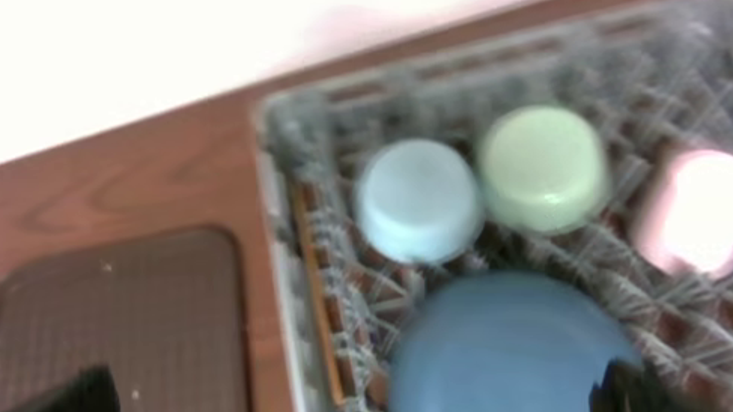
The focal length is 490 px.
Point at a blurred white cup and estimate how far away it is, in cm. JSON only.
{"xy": [699, 211], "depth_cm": 36.8}
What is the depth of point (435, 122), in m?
0.56
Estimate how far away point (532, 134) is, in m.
0.43
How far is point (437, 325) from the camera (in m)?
0.38
